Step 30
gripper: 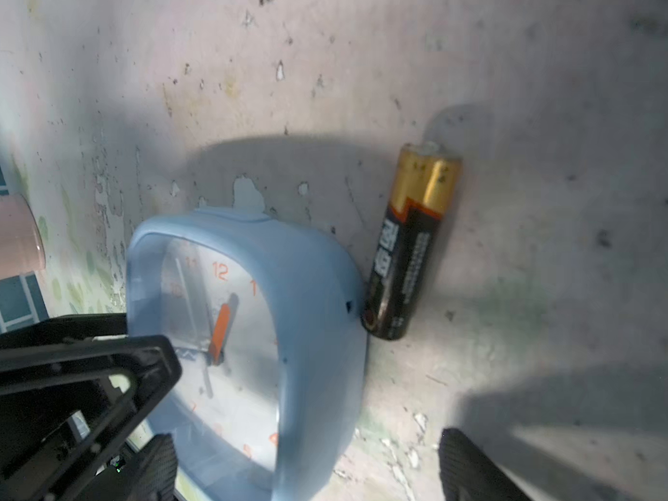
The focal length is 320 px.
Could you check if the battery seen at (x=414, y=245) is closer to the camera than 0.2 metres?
Yes.
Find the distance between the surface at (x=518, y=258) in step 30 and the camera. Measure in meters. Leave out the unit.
0.083
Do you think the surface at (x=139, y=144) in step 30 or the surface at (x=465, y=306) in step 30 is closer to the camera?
surface at (x=465, y=306) in step 30
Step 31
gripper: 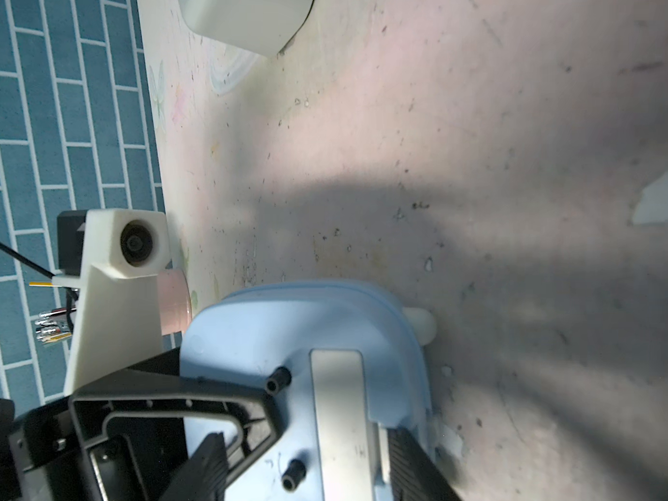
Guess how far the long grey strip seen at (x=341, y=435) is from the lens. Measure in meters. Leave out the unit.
0.095
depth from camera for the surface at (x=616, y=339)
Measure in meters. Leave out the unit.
0.083
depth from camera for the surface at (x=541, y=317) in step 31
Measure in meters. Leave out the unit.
0.094
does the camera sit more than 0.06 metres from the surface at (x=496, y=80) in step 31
Yes.
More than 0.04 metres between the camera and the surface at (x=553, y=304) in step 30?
Yes.
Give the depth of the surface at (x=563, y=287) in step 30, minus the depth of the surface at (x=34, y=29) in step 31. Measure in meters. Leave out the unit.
-0.373
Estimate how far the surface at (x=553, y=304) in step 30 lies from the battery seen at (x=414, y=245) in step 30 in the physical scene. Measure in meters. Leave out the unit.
0.033
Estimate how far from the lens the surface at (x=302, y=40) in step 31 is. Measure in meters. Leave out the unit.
0.162
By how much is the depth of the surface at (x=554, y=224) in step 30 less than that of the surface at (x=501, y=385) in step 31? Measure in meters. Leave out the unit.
0.027
